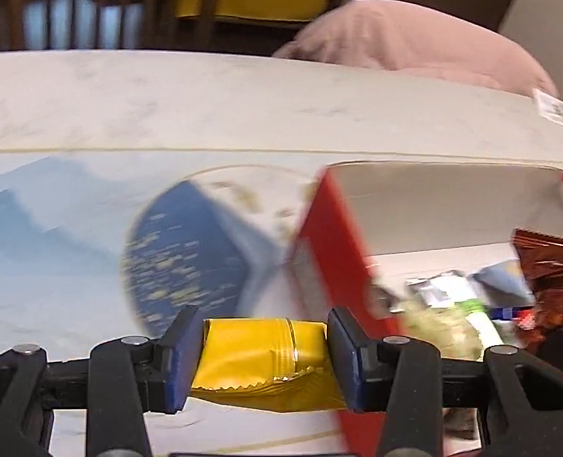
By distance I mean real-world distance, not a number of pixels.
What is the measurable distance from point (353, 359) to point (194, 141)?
40.7 cm

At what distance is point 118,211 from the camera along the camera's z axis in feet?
1.329

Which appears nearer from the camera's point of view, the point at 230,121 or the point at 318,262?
the point at 318,262

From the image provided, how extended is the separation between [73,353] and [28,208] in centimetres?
14.3

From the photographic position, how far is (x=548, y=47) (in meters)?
1.071

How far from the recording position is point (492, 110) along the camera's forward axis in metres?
0.707

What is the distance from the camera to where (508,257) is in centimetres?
48.4

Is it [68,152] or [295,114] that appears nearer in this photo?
[68,152]

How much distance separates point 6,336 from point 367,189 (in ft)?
0.942

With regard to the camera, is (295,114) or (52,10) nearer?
(295,114)

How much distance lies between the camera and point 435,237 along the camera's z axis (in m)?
0.446

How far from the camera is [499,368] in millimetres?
90

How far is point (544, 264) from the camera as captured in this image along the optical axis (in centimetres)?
21.8

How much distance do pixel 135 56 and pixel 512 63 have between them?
678 millimetres

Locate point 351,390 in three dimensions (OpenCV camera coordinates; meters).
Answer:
(0.016, 0.037, 0.108)

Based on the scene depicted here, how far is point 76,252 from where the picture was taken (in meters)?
0.367

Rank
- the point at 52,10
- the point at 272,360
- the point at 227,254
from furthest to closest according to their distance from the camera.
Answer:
the point at 52,10, the point at 227,254, the point at 272,360

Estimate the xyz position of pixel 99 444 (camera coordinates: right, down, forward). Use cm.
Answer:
(-2.6, 3.2, 6.4)

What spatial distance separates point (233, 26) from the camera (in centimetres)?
200.6

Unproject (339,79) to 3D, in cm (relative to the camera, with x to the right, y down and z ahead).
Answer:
(7.9, -19.9, 63.9)

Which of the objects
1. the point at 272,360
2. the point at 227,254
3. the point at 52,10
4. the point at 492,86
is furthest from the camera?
the point at 52,10

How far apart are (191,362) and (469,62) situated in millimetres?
869

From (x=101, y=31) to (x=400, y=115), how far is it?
5.922 ft
